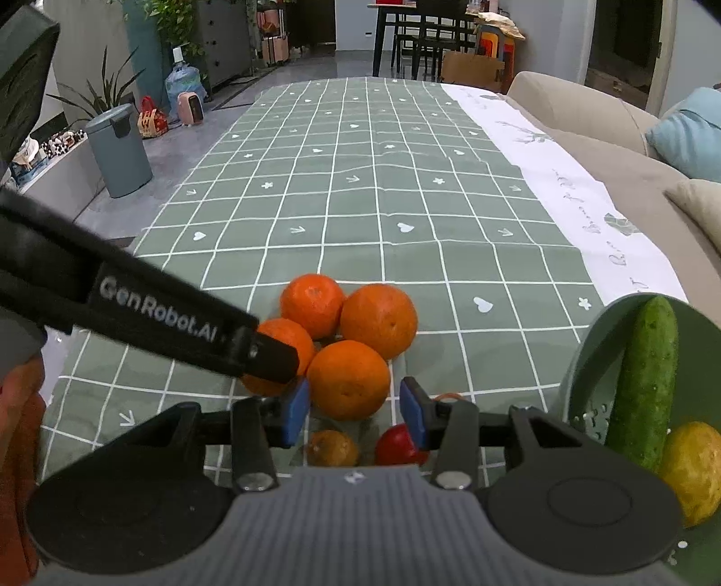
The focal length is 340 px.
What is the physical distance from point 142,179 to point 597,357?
1.705m

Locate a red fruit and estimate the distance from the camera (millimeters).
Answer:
(399,446), 155 millimeters

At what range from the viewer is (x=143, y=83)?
1.700m

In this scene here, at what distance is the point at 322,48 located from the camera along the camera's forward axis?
4.120 m

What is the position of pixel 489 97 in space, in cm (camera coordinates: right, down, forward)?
(34.2, -53.1, 70.0)

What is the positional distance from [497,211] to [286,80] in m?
3.186

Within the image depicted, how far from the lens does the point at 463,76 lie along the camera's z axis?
1939mm

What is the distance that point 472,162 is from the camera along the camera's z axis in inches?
16.01

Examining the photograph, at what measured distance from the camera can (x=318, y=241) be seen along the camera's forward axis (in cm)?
29.1

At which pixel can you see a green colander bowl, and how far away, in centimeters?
[590,361], 15.2 centimeters

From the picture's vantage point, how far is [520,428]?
2.86 inches

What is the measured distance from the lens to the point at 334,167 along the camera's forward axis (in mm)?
391

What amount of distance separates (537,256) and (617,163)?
45.3 centimetres

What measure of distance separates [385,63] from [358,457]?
13.059 feet

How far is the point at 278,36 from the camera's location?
3.260 meters

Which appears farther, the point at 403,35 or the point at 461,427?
the point at 403,35

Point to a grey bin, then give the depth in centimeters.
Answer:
(120, 149), 109.2 centimeters

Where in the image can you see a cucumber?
[647,383]

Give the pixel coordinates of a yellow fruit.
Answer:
[692,469]

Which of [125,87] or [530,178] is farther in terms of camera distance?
[125,87]

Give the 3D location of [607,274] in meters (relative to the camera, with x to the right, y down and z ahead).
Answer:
(0.247, -0.029, 0.264)

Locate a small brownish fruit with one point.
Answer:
(332, 447)

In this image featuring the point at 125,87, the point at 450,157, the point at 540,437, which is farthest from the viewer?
the point at 125,87
